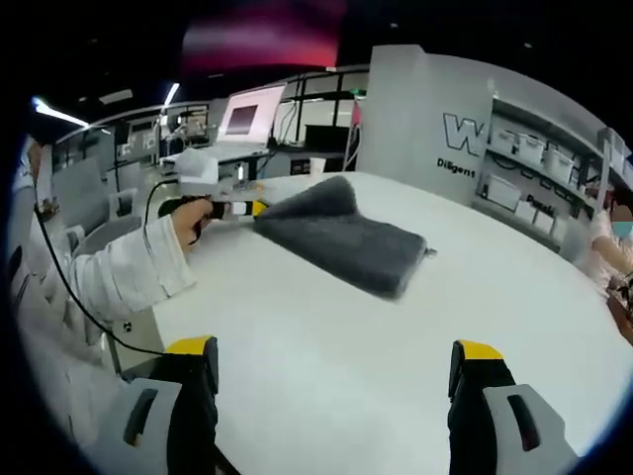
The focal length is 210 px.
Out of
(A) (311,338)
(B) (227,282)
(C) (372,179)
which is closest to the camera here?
(A) (311,338)

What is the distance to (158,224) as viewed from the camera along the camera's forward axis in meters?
0.213

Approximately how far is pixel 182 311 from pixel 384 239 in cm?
33.0

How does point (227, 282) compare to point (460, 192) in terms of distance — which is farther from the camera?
point (460, 192)

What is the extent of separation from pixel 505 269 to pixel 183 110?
20.982 ft

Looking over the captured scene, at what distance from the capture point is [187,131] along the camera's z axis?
3202 millimetres

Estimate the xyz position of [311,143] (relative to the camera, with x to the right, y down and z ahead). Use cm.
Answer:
(-26.8, -177.6, 335.7)

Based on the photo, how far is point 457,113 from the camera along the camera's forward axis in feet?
5.926

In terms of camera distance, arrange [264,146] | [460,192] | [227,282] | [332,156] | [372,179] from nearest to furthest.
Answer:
[227,282] < [264,146] < [372,179] < [460,192] < [332,156]

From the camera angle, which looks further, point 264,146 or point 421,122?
point 421,122

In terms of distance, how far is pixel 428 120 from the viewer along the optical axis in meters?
2.091

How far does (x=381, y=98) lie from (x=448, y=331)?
10.365ft

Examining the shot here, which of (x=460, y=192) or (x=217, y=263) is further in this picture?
(x=460, y=192)

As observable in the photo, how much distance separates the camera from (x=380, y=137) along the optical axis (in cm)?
260.7

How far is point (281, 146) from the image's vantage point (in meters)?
2.669

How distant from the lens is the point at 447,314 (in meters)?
0.247

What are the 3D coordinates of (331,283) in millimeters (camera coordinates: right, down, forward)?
(8, 53, 290)

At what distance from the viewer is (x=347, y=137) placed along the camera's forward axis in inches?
114.14

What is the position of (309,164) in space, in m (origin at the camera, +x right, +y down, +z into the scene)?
(-0.214, -0.996, 2.446)

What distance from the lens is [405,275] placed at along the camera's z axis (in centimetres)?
28.6

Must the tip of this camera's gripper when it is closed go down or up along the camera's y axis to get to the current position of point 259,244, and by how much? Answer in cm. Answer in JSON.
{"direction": "up", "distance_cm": 5.6}

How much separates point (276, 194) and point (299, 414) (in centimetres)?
60.7

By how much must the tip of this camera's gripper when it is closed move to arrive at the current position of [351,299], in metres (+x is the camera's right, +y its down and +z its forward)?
(0.022, 0.015, 0.139)

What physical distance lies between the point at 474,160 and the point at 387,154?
1.201 meters

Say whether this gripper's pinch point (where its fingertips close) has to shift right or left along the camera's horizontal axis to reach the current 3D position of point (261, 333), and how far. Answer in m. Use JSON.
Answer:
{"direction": "left", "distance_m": 0.080}

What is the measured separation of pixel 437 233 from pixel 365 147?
2.704 metres

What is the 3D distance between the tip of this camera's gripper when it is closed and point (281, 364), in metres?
0.091
